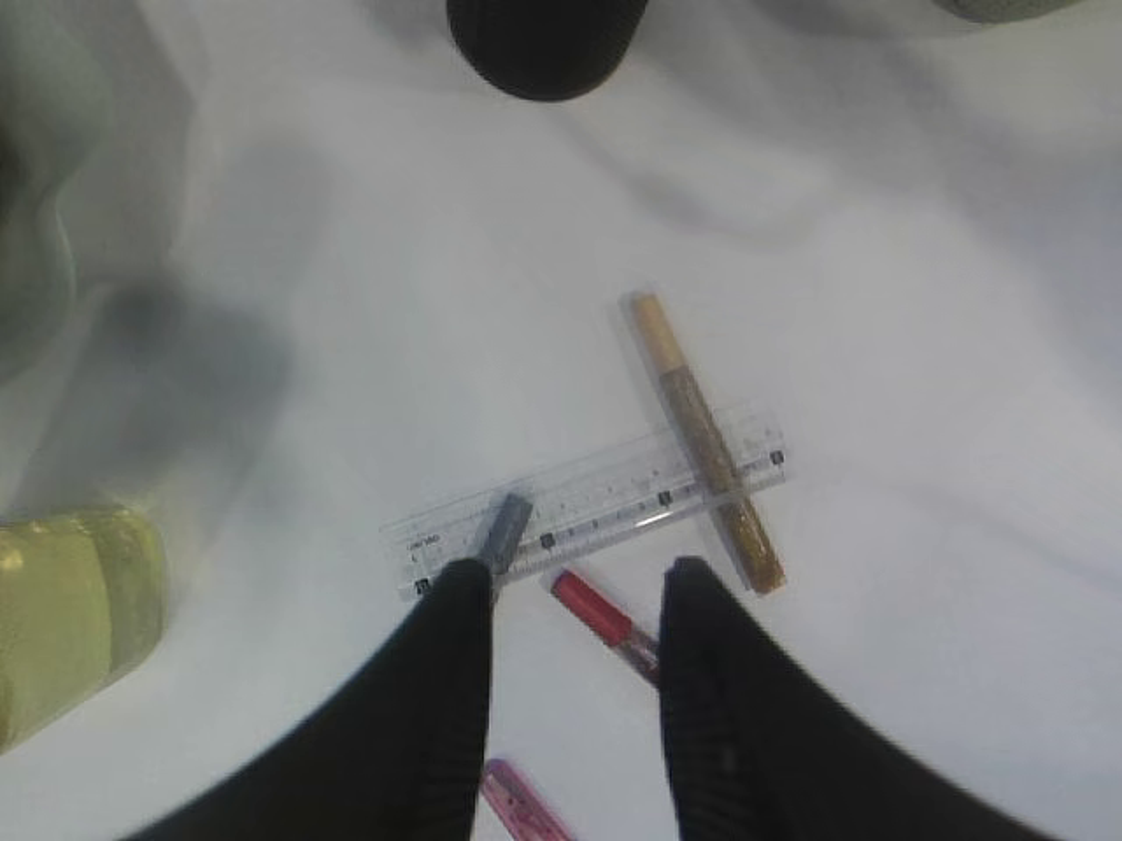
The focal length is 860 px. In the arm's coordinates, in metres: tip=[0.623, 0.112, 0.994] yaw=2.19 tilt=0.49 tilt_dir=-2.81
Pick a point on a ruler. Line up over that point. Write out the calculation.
Ruler: pixel (588, 503)
Going straight down, the gripper lands at: (485, 527)
Offset right in the image ≈ 0.041 m
Offset up in the image ≈ 0.010 m
Image right, in the arm's axes = (cos(yaw), sin(yaw)) = (cos(2.19), sin(2.19)) = (-0.580, 0.814)
Image up, in the arm's axes = (-sin(yaw), cos(yaw)) = (-0.814, -0.580)
Move = offset right * image right + offset up * image up = 0.041 * (-0.580, 0.814) + 0.010 * (-0.814, -0.580) = (-0.032, 0.028) m
New position = tip + move = (0.623, 0.112) + (-0.032, 0.028) = (0.591, 0.140) m
Distance to move = sqrt((-0.032)^2 + 0.028^2) = 0.043 m
Already lined up (within 0.02 m)? 0.043 >= 0.02, so no
